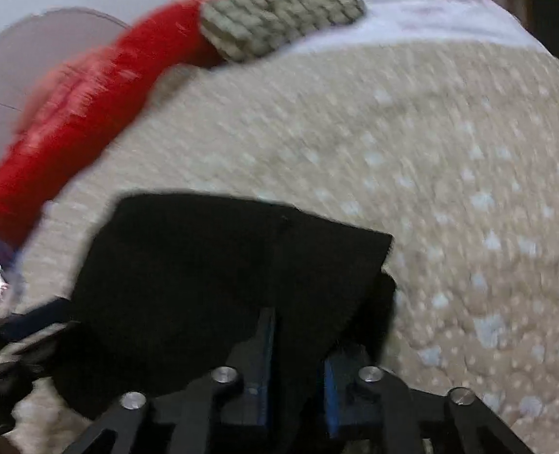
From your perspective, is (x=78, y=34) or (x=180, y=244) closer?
(x=180, y=244)

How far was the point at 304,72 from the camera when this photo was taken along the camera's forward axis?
41.2 centimetres

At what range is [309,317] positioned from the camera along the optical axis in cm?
10.6

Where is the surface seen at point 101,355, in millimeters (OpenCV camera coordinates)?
(-97, 68, 131)

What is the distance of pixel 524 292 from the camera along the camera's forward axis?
0.122 meters

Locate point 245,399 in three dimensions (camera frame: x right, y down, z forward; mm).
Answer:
(-9, 46, 71)

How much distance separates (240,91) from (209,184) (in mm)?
229

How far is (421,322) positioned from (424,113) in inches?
8.61

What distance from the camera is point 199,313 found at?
0.127 metres

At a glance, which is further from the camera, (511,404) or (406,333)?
(406,333)

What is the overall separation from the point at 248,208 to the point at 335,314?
72 millimetres

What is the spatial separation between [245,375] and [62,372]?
14.3cm

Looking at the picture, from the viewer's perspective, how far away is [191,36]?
585 millimetres

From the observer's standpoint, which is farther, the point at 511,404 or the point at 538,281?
the point at 538,281

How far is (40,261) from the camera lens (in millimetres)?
333

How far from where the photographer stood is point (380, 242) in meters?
0.124

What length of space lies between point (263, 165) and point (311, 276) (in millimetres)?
181

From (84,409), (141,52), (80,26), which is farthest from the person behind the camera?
(80,26)

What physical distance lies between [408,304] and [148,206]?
0.165 meters

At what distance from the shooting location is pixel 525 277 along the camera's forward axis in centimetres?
12.7

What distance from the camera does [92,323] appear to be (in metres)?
0.141

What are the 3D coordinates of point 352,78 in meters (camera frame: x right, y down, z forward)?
(0.094, -0.194, 0.350)

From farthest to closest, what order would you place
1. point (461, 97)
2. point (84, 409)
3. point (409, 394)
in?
point (461, 97) → point (84, 409) → point (409, 394)
